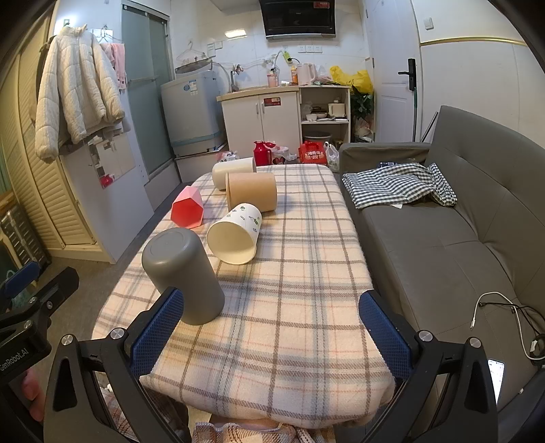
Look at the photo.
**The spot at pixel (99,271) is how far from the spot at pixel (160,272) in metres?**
1.421 m

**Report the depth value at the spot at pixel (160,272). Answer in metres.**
0.175 m

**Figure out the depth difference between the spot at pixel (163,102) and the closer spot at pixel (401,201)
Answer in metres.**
0.818 m

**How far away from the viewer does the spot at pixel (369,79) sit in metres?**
1.521 m

